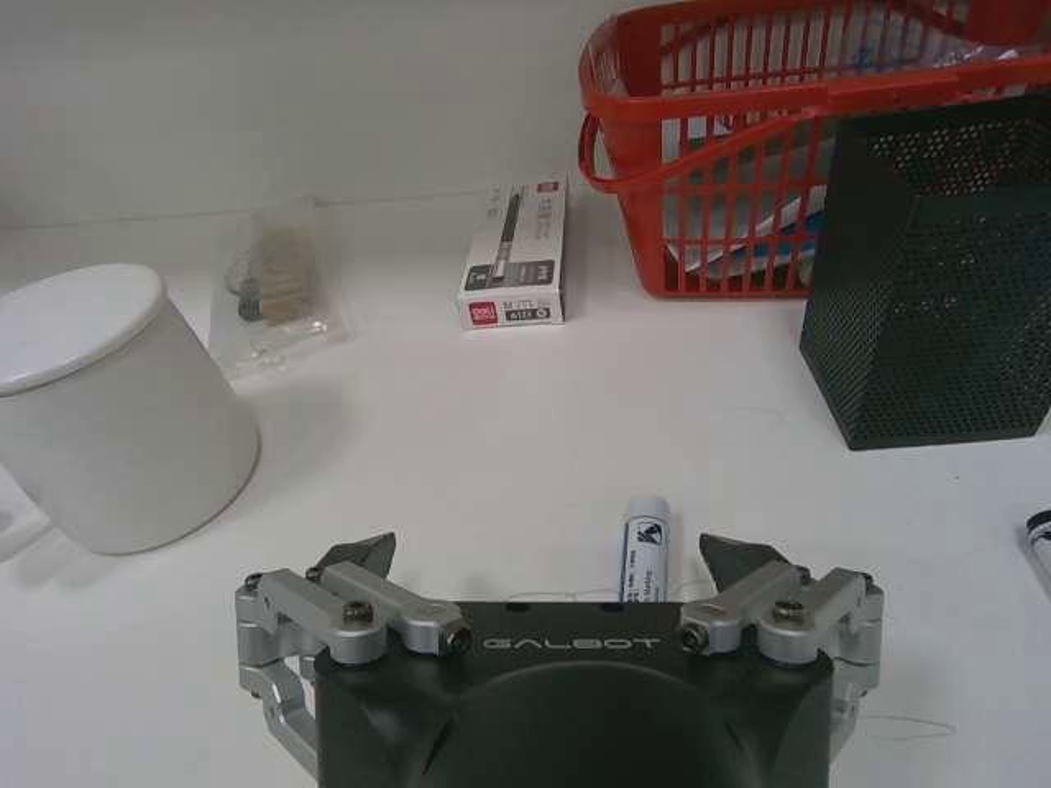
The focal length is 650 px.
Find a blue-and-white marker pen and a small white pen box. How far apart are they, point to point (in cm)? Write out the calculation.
Blue-and-white marker pen: pixel (644, 554), depth ~ 22.2 cm
Small white pen box: pixel (518, 256), depth ~ 37.6 cm
Difference in the image plane ~ 14.4 cm
Depth difference = 37.6 - 22.2 = 15.4 cm
Straight-line distance = sqrt(difference in the image plane**2 + depth difference**2) = sqrt(14.4**2 + 15.4**2) = 21.1 cm
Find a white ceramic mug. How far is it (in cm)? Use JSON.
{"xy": [107, 403], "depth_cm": 23.7}
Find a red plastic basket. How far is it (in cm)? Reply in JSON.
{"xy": [739, 123], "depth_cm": 27.0}
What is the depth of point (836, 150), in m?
0.24
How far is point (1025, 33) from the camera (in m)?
0.36
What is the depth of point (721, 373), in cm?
30.9
